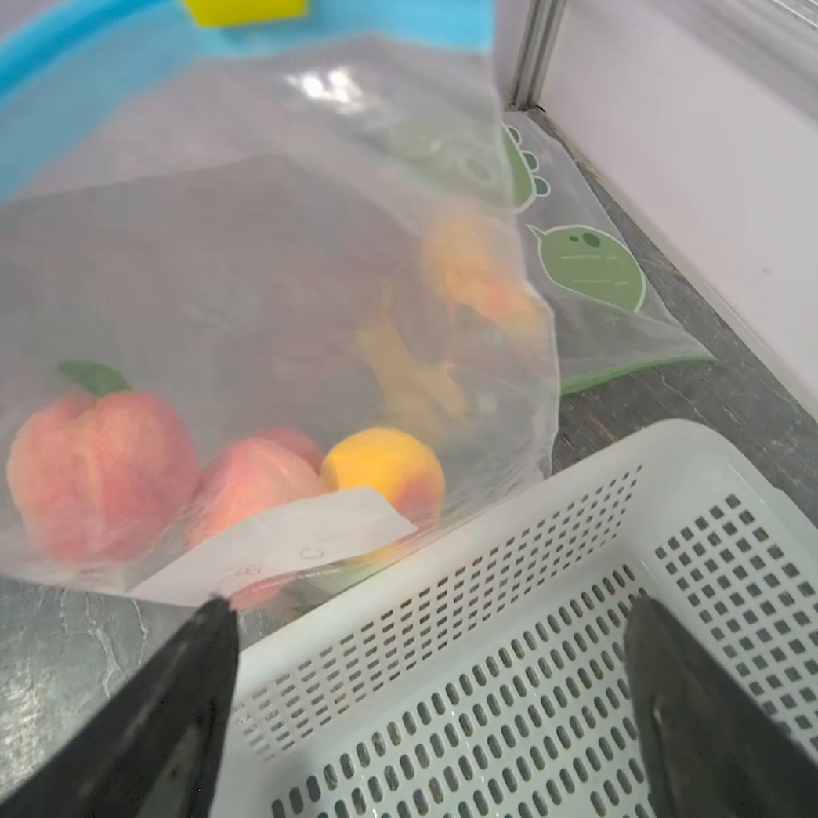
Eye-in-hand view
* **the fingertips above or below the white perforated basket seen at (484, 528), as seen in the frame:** below
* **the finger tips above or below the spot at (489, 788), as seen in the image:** above
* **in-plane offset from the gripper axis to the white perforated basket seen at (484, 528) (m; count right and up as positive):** [0.03, -0.12]
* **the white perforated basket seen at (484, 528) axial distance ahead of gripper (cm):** 14
